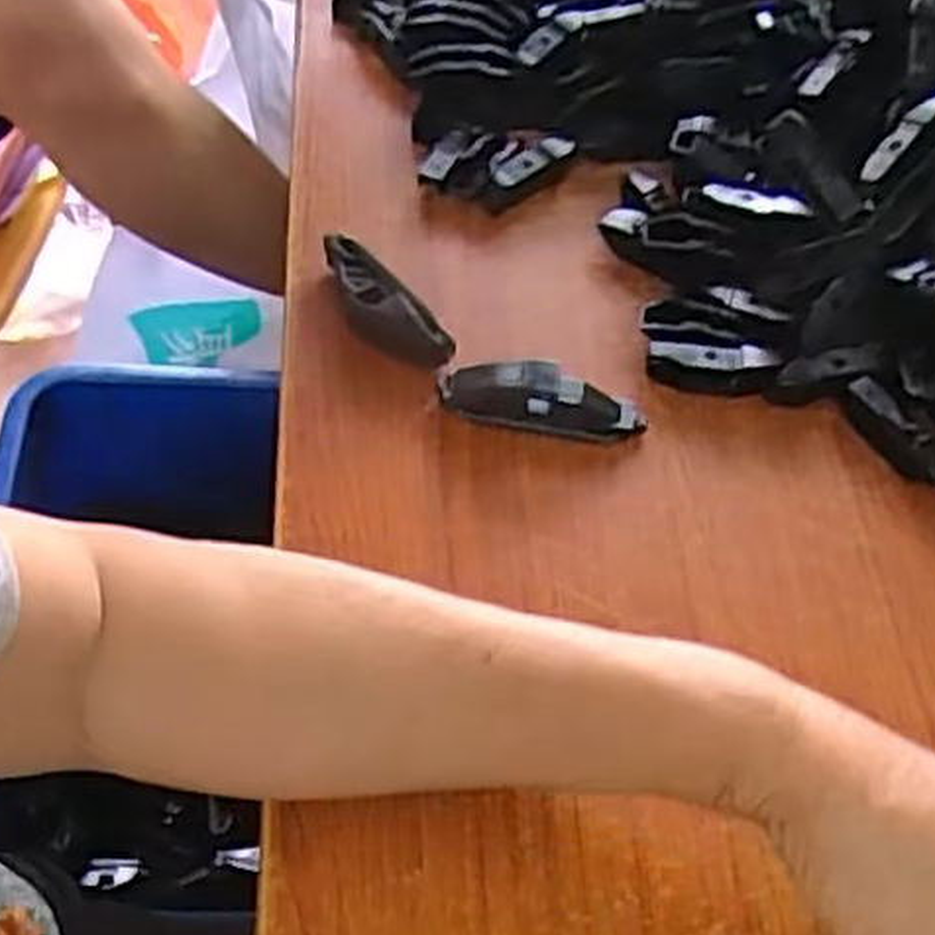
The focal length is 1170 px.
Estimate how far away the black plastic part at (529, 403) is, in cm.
45.8
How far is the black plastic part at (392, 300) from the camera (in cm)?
48.5
